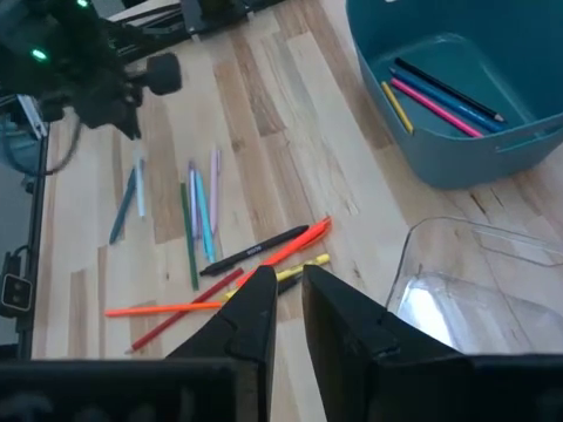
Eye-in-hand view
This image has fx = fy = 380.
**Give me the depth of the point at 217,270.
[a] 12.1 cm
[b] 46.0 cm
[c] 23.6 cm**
b

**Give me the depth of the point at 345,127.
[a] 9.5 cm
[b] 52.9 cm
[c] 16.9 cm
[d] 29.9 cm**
b

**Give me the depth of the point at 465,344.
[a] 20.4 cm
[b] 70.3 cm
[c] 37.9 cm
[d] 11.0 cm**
c

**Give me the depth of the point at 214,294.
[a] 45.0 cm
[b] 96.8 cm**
a

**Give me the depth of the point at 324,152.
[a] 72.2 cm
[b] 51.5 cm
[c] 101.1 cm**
b

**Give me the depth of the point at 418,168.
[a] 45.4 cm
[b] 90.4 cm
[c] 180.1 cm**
a

